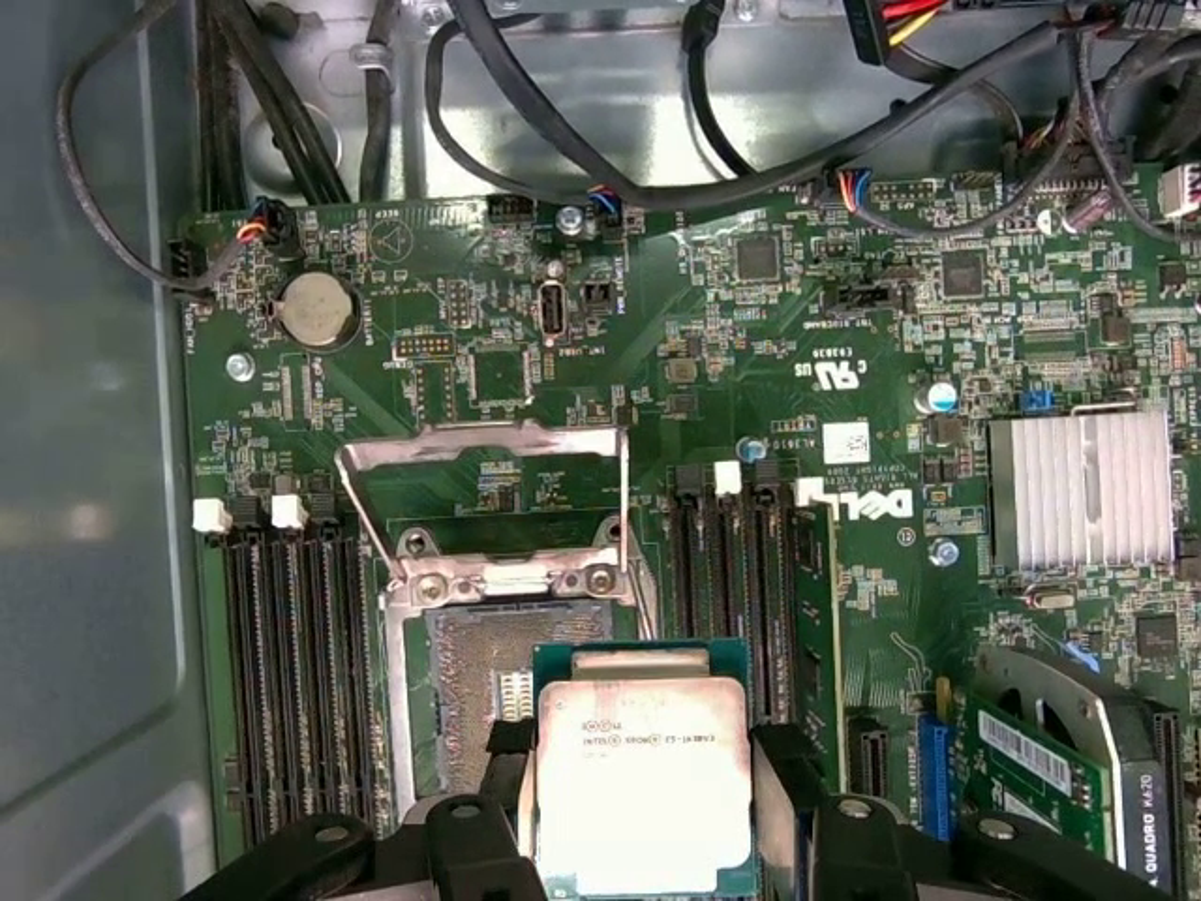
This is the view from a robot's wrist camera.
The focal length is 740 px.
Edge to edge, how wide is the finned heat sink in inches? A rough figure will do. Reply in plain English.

The real-world width of the finned heat sink is close to 2 inches.

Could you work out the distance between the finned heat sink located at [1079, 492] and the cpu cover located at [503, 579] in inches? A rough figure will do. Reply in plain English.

distance from the finned heat sink to the cpu cover is roughly 6 inches

